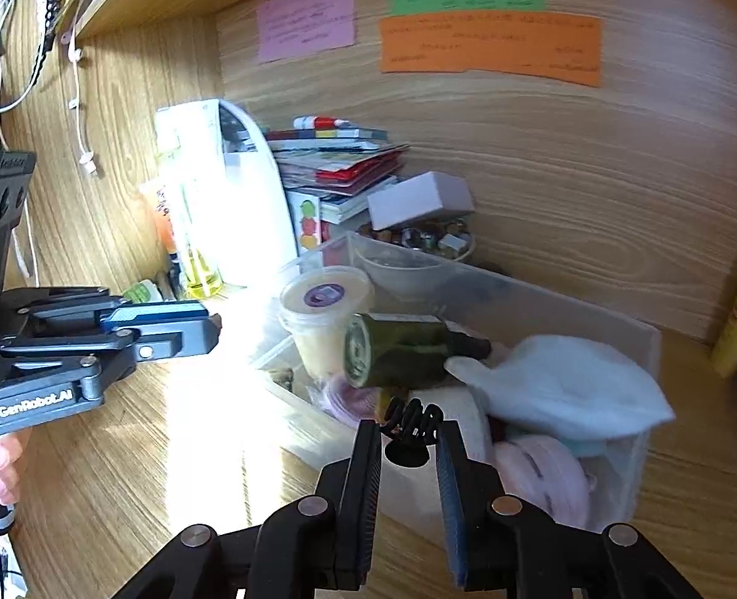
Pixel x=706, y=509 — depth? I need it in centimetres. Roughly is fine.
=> That's 14 cm.
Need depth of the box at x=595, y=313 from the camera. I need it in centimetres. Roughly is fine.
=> 21 cm, roughly.
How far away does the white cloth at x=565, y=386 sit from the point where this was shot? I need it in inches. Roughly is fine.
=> 6 in from the camera.
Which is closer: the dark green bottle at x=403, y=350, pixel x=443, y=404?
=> The closer one is pixel x=443, y=404.
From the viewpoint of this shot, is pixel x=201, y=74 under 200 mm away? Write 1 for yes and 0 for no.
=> 0
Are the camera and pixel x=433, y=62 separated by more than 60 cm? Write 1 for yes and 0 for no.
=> 0
